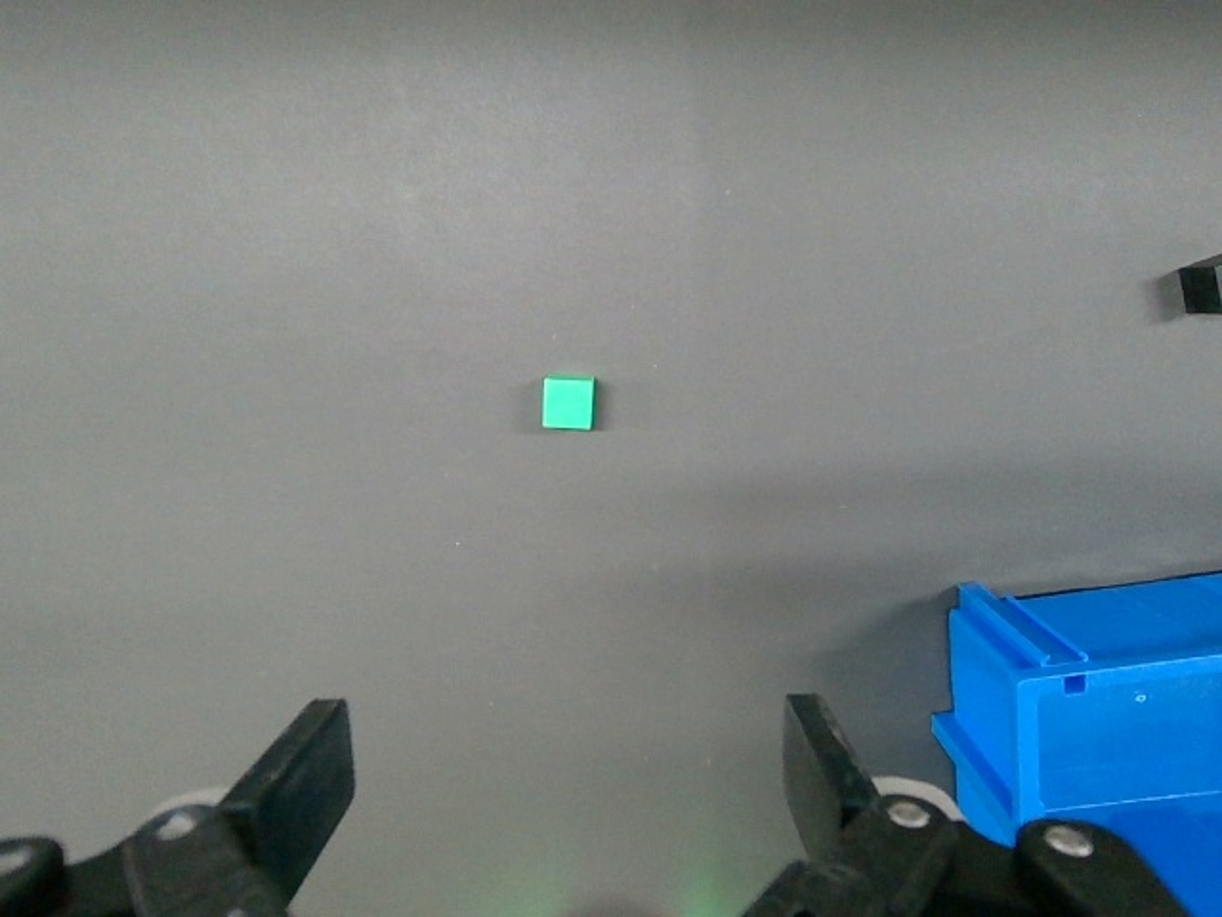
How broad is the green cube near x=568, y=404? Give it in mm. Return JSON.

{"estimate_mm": 39}

